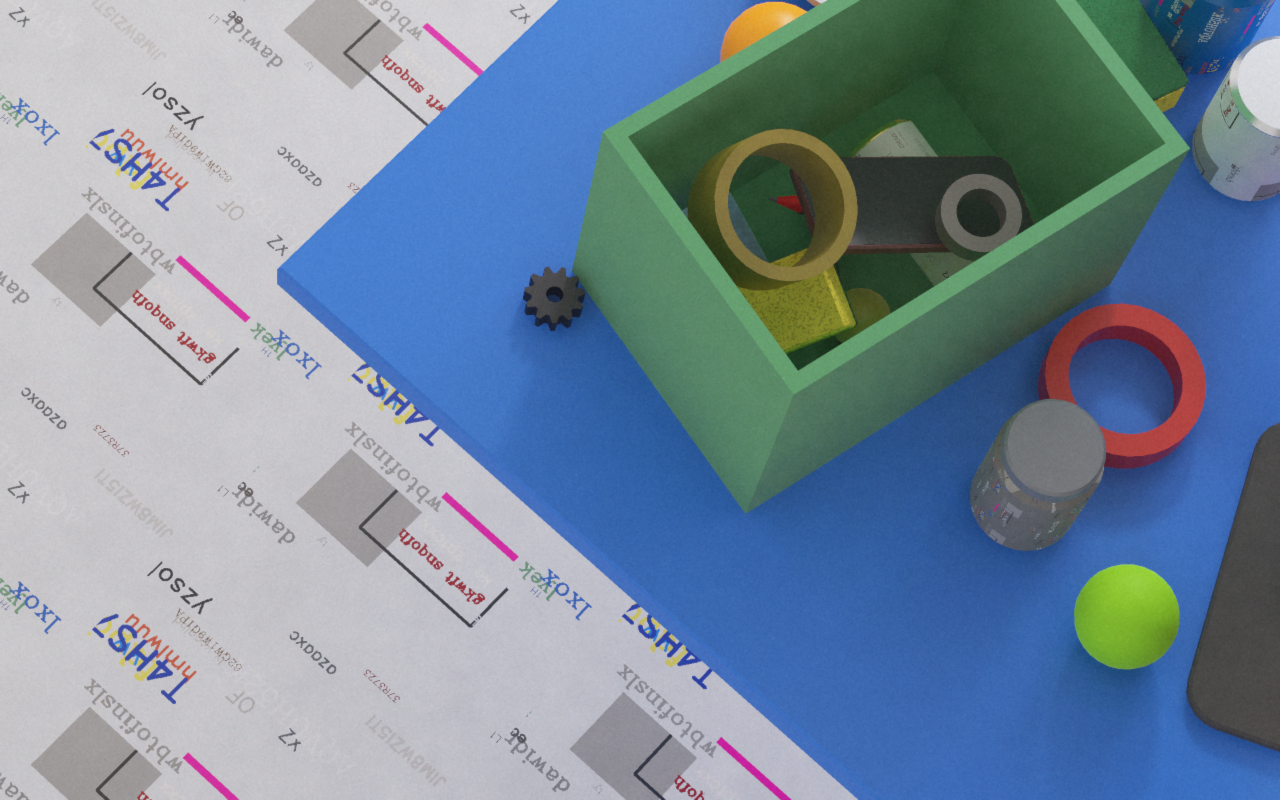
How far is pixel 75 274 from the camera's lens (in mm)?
3052

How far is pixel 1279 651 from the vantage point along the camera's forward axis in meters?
2.359

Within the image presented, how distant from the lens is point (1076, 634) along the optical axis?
2.360m

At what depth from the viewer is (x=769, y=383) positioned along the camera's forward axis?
7.178 feet

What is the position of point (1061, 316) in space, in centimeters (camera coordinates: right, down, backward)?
(28.0, -5.5, -243.7)

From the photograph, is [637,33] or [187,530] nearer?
[637,33]

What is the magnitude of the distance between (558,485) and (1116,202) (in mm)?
402

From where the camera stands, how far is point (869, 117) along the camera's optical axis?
247.0cm

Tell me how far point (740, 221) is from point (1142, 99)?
0.278 metres

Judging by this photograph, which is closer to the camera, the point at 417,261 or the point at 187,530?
the point at 417,261

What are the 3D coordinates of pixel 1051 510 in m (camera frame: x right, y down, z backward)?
(0.257, 0.069, -2.294)

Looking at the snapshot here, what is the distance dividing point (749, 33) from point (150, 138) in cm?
84.0

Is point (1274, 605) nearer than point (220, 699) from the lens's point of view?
Yes

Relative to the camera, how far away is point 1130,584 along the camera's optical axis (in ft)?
7.568

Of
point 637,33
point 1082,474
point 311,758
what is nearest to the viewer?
point 1082,474

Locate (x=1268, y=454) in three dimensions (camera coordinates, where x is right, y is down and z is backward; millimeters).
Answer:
(412, 36, -2407)

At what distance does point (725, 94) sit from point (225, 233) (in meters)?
0.918

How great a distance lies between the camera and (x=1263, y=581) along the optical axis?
2.375 m

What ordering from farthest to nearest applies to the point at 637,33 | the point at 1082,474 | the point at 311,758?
the point at 311,758 → the point at 637,33 → the point at 1082,474

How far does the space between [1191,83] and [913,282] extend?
25.1cm

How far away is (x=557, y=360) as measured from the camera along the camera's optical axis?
2.389 meters

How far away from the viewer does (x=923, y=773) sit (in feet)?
7.602

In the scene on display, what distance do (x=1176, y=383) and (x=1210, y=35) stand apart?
0.236 m
